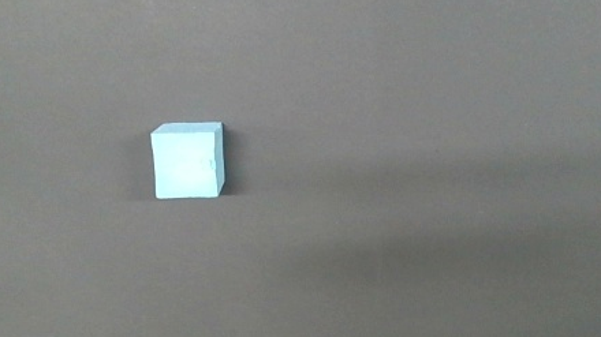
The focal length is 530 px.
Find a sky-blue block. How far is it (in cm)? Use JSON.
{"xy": [187, 148], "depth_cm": 48.2}
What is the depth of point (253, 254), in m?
0.58
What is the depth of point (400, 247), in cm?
57.4
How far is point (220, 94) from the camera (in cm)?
52.4
